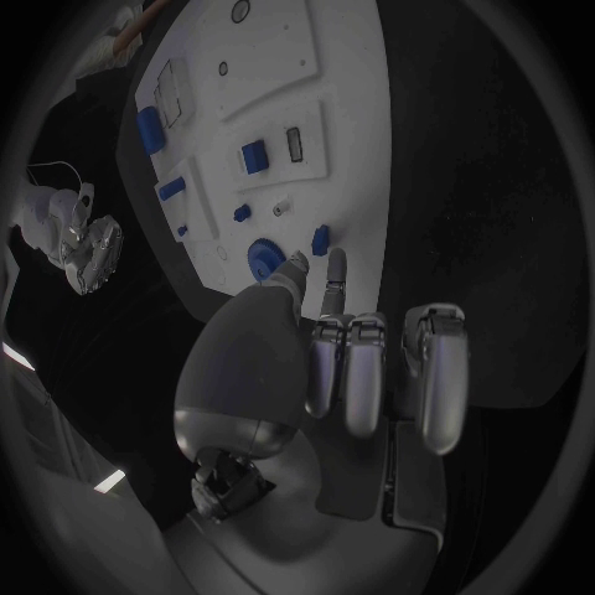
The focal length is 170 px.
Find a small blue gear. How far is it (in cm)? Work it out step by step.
Position in the image: (265, 257)
Edge pixels: (251, 269), (276, 245)
Apparent size = sqrt((276 - 251)**2 + (269 - 245)**2) = 35 px
True size ~ 4.5 cm
Distance = focal length * true size / apparent size = 170 * 4.5 / 35 = 21.9 cm
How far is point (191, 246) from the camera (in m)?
0.296
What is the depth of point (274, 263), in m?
0.204
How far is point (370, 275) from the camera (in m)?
0.169
